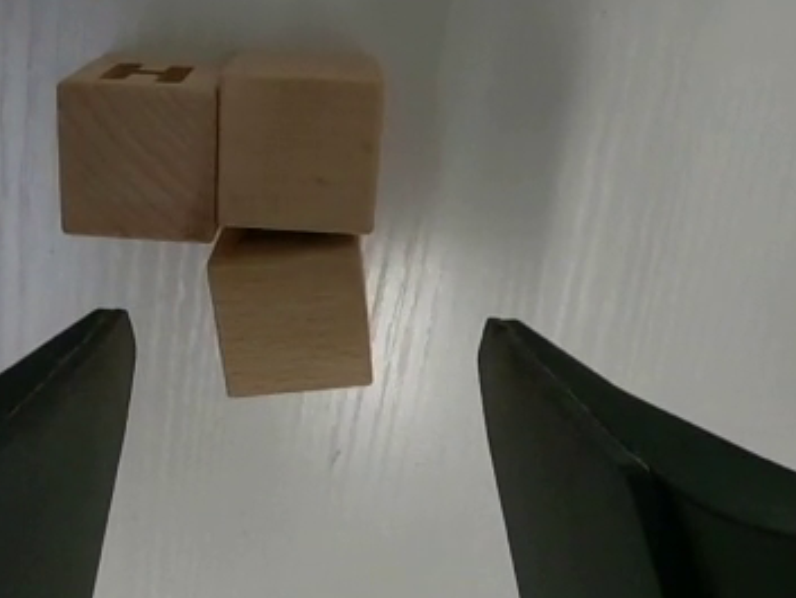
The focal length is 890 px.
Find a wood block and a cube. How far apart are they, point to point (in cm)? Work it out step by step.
Wood block: pixel (301, 132), depth ≈ 16.1 cm
Cube: pixel (134, 120), depth ≈ 16.1 cm
Gap in the image plane ≈ 3.0 cm
Depth gap = 16.1 - 16.1 = 0.0 cm
Total distance = √(gap in the image plane² + depth gap²) = √(3.0² + 0.0²) = 3.0 cm
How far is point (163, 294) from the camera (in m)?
0.20
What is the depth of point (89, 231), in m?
0.17
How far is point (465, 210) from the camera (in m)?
0.20
